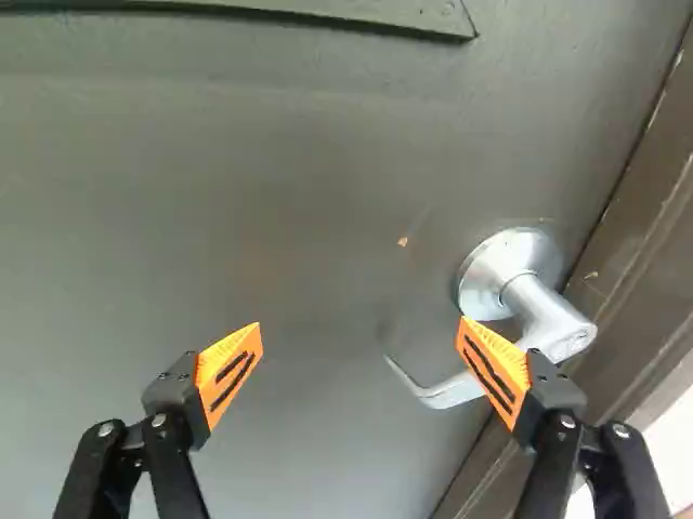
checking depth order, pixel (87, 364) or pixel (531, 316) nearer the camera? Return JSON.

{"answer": "pixel (531, 316)"}

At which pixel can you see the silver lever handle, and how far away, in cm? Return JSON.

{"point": [510, 270], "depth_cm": 19.8}

